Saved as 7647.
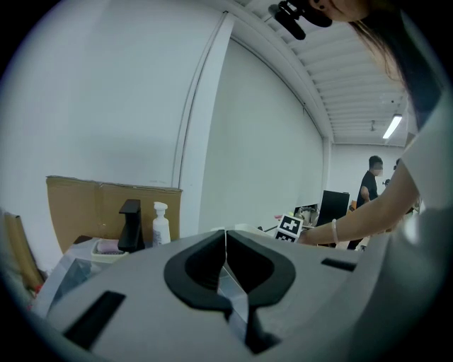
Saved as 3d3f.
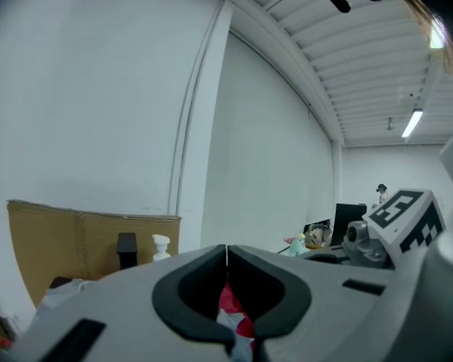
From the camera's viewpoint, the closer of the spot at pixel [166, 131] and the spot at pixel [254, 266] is the spot at pixel [254, 266].
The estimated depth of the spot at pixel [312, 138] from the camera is 1845 mm.
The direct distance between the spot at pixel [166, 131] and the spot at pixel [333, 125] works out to 3545 mm.
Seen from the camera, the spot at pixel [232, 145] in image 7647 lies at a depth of 764 mm.
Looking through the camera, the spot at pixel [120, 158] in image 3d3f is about 333 mm away.
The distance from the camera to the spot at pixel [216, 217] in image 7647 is 759 mm.
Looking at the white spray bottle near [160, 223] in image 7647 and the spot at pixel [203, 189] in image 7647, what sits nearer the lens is the white spray bottle near [160, 223] in image 7647.
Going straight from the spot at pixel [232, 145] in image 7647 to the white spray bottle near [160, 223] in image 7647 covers 669 mm.
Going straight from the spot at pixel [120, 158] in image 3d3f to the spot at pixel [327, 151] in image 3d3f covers 3573 mm.
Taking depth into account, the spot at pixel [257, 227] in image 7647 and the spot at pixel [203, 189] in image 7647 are 759 mm apart.
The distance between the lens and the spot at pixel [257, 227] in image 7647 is 1057 mm.
